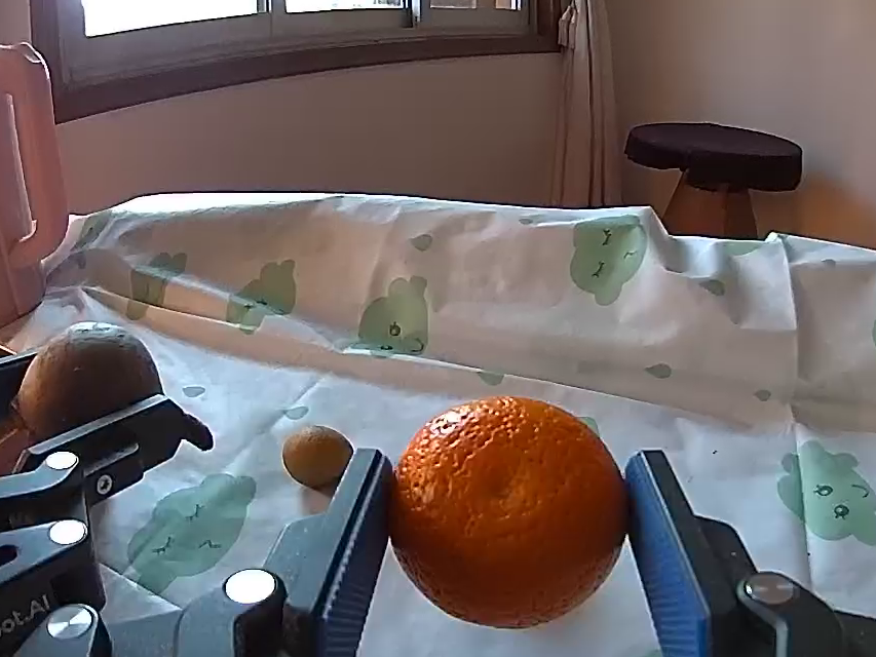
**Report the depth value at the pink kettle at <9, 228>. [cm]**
37.1 cm

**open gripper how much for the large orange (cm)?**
4.2 cm

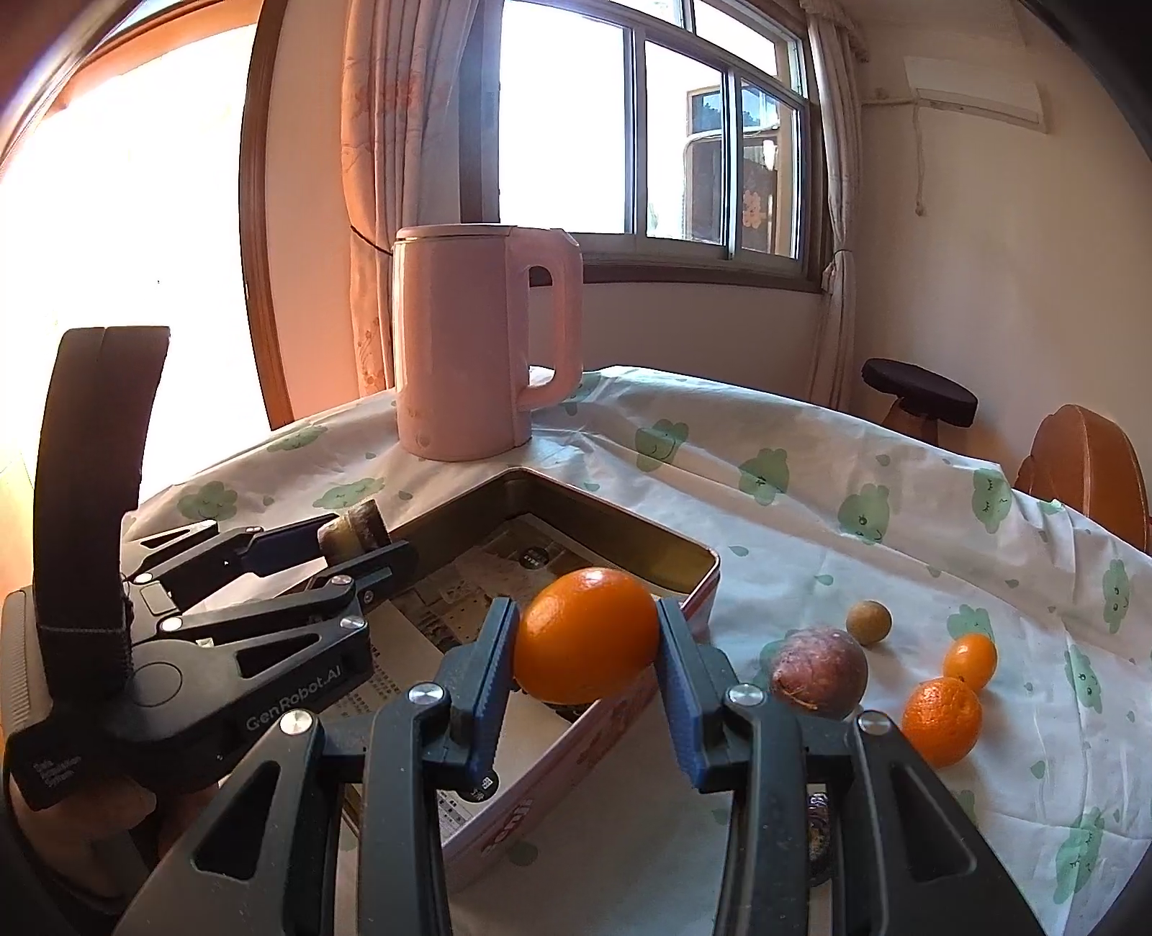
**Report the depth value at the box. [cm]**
29.3 cm

